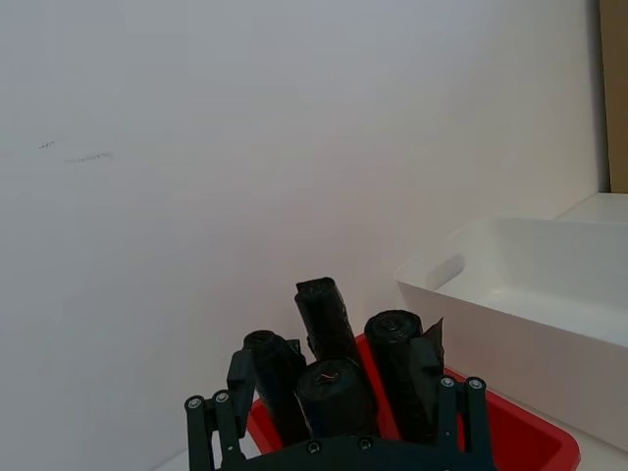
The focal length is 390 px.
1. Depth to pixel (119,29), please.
In camera coordinates, pixel (119,29) has a depth of 14.8 inches.
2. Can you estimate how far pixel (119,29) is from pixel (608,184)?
From pixel (608,184) to pixel (119,29) it is 37.1 inches.
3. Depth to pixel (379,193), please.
Looking through the camera, pixel (379,193) is about 21.6 inches away.
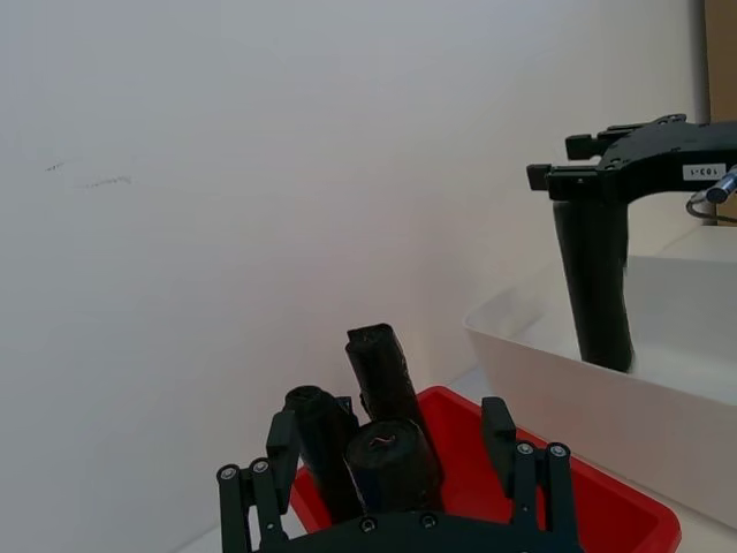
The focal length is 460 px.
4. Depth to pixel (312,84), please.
In camera coordinates, pixel (312,84) has a depth of 17.8 inches.
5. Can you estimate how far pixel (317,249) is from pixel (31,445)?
From pixel (31,445) to pixel (317,249) it is 11.8 inches.
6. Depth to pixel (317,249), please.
Looking through the camera, pixel (317,249) is about 18.7 inches away.
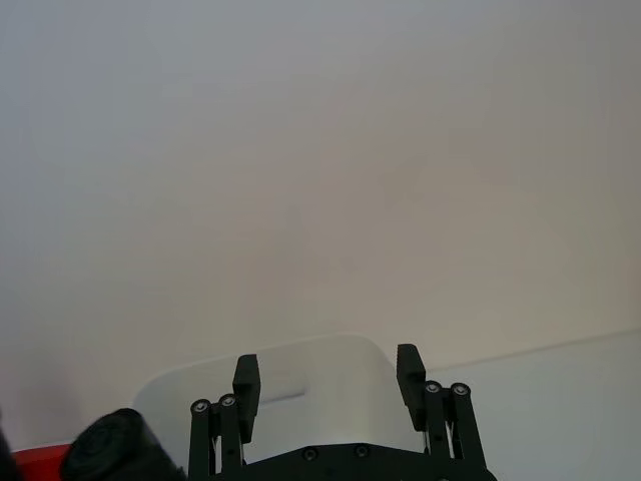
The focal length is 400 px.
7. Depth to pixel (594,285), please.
In camera coordinates, pixel (594,285) has a depth of 18.8 inches.
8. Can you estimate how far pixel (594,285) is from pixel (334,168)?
From pixel (334,168) to pixel (594,285) it is 14.4 inches.
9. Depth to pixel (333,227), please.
Looking through the camera, pixel (333,227) is about 15.0 inches away.
